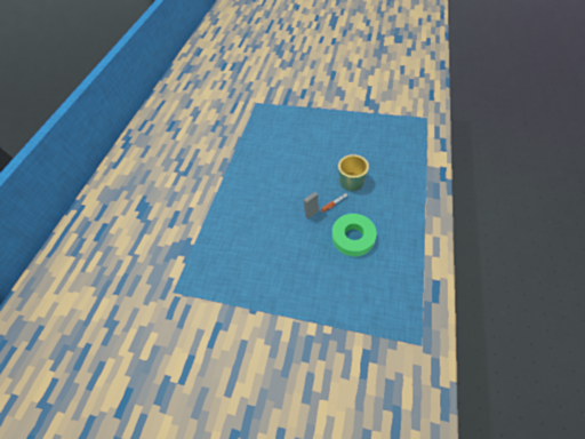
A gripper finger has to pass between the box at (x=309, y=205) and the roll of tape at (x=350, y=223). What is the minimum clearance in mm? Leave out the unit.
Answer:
43
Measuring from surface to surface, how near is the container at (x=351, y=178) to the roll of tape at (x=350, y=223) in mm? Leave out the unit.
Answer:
60
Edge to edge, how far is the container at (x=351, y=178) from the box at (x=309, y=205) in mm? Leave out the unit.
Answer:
64
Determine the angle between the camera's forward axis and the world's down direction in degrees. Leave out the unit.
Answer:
33
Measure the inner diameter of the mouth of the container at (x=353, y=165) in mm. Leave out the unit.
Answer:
46
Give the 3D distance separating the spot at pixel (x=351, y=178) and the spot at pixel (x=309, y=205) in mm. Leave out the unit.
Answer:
90
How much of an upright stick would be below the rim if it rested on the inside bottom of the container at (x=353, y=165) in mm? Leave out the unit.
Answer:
41
